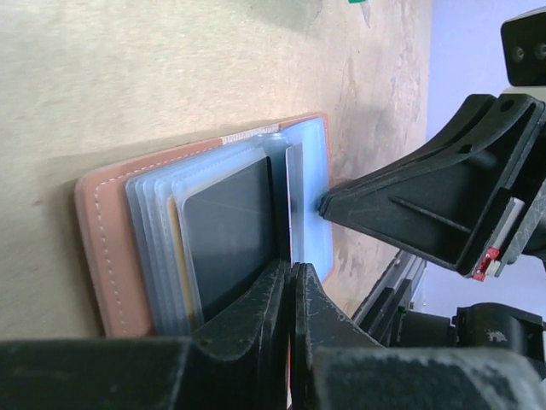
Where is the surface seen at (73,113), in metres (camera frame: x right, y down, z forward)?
(-0.046, -0.021, 0.091)

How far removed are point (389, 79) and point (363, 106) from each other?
0.087 m

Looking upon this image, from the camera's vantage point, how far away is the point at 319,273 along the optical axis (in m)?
0.211

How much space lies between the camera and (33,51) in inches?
3.25

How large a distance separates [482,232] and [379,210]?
0.057m

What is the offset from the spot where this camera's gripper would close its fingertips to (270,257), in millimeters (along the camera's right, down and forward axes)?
(-9, -4, 2)

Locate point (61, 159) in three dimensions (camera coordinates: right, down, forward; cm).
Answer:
(-4.8, -1.0, 8.9)

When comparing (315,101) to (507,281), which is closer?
(315,101)

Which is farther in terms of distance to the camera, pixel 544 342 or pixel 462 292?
pixel 462 292

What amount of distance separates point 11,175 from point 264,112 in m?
0.101

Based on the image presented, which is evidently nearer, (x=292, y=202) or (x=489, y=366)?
(x=489, y=366)

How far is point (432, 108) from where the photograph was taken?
61.1 centimetres

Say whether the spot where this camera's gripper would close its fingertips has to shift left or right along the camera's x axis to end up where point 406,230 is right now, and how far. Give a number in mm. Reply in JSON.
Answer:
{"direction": "right", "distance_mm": 66}

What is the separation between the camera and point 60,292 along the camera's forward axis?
9.1 centimetres

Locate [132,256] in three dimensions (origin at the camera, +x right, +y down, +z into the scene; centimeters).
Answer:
(-3.6, 1.3, 9.8)

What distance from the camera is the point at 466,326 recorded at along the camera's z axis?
0.358 metres

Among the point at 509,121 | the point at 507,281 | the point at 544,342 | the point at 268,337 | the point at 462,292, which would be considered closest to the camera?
the point at 268,337

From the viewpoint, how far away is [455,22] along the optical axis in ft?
1.880

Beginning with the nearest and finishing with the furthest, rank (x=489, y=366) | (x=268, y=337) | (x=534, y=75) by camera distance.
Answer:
(x=489, y=366) → (x=268, y=337) → (x=534, y=75)

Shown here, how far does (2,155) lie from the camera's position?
0.260 ft

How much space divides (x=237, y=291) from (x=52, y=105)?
7.7 centimetres

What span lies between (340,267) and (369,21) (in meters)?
0.191

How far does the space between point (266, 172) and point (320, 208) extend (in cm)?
6.1

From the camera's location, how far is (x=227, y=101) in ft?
0.455

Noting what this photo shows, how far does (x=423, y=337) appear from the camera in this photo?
14.69 inches

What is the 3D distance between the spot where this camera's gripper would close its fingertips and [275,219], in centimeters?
2.1

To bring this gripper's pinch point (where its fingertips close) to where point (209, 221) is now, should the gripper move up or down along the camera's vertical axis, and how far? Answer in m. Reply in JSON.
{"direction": "up", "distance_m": 0.021}
